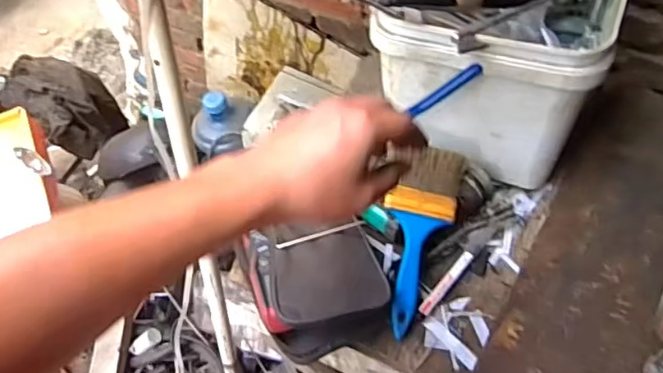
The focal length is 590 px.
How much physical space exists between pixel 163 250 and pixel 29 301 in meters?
0.069

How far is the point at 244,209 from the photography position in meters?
0.346

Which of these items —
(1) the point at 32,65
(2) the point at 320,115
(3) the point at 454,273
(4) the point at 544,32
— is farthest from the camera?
(1) the point at 32,65

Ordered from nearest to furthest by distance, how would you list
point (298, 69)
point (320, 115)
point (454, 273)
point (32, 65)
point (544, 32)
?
1. point (320, 115)
2. point (544, 32)
3. point (454, 273)
4. point (298, 69)
5. point (32, 65)

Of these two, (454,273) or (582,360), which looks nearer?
(582,360)

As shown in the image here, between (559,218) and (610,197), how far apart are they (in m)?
0.055

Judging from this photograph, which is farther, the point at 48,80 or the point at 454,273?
the point at 48,80

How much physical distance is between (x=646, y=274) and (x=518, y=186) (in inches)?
6.01

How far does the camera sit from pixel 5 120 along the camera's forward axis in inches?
47.64

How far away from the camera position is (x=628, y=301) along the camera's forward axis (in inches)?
22.02

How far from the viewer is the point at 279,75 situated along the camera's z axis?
1.225 meters

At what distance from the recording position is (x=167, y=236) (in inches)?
12.72

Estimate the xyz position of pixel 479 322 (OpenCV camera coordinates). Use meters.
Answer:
(0.145, 0.133, 0.575)

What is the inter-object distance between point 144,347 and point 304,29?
73.8 centimetres

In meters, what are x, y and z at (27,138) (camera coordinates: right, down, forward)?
(-0.629, -0.099, 1.219)

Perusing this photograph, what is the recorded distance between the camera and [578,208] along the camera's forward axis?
2.033ft

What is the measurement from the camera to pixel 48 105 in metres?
1.505

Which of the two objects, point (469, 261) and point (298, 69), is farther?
point (298, 69)

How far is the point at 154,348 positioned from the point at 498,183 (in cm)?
88.9

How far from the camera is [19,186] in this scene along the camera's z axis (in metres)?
1.231

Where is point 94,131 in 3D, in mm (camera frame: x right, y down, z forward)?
(-627, -145, 1562)

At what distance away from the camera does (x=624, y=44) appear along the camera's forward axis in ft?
2.620

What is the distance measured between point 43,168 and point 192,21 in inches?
17.20
